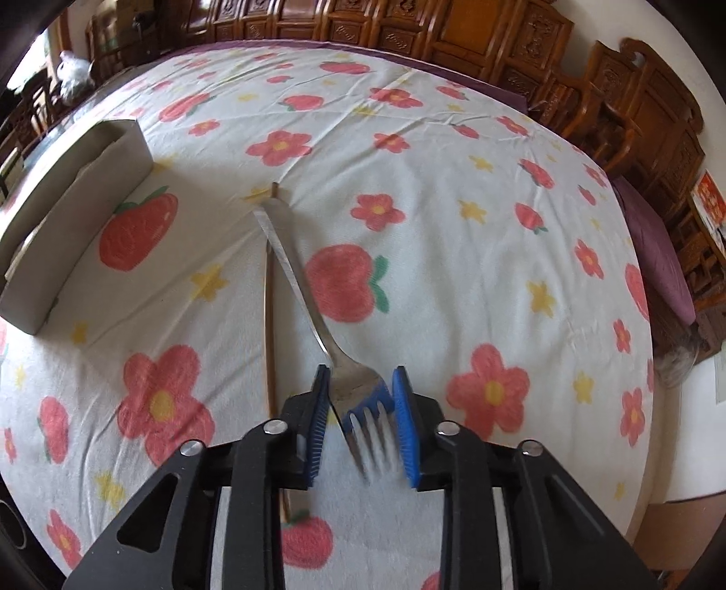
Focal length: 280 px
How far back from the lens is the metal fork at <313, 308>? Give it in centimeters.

14.8

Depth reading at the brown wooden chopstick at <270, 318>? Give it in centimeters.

14.3

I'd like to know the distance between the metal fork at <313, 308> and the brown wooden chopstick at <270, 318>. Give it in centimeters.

2.4

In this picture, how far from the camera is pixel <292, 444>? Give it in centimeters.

7.3

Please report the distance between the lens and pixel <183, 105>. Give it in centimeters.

24.2

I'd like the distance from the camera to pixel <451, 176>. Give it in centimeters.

21.3

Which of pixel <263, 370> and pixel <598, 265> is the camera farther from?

pixel <598, 265>

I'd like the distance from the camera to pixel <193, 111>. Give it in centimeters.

23.3

